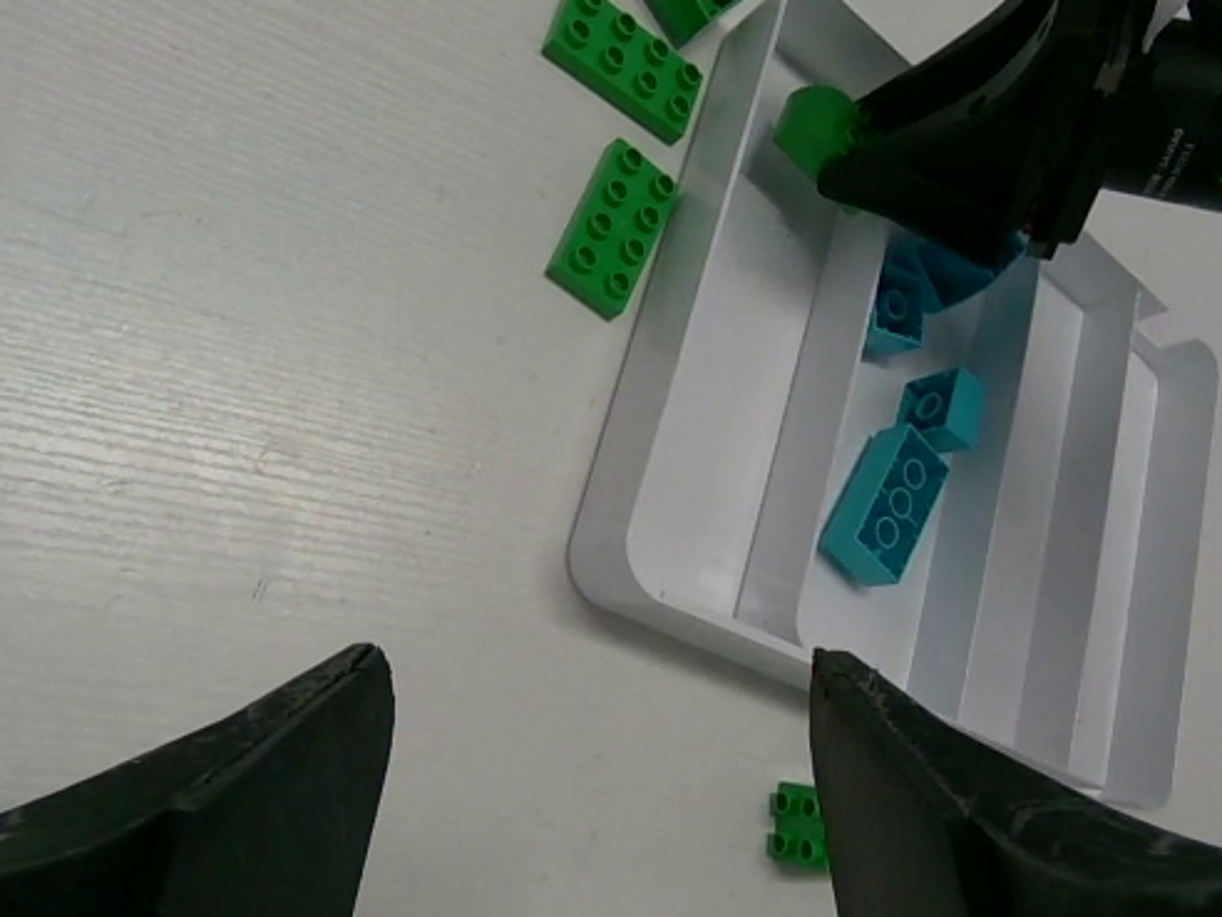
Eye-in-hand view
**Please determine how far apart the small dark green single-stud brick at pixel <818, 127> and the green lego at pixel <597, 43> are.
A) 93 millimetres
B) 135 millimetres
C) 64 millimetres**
A)

